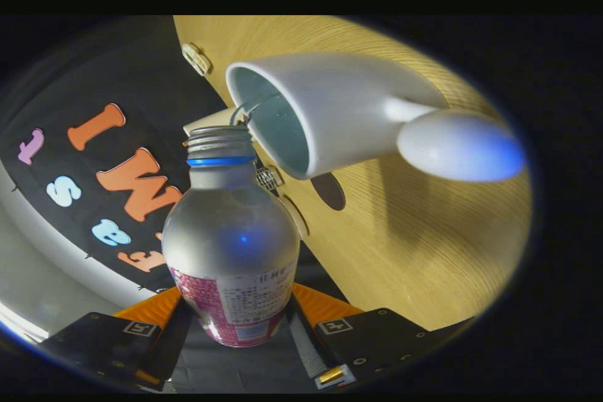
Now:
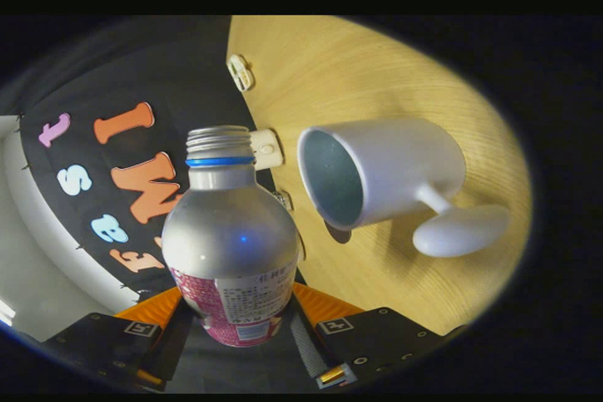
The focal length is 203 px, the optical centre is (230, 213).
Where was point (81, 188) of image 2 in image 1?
[73, 198]
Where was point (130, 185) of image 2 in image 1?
[118, 186]
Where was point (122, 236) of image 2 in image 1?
[124, 238]
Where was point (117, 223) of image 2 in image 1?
[116, 226]
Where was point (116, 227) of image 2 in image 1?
[116, 230]
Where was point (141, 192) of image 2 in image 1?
[130, 191]
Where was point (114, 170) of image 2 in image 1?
[98, 174]
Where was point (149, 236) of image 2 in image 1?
[150, 233]
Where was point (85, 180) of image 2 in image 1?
[74, 190]
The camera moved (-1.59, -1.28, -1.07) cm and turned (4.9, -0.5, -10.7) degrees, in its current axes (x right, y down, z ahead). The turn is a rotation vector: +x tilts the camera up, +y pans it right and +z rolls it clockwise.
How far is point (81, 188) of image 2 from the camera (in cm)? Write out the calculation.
Match in image 1: (73, 198)
Lens distortion: too large to triangulate
Estimated depth ≈ 76.1 cm
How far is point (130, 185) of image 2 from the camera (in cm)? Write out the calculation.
Match in image 1: (118, 186)
Lens distortion: too large to triangulate
Estimated depth ≈ 78.1 cm
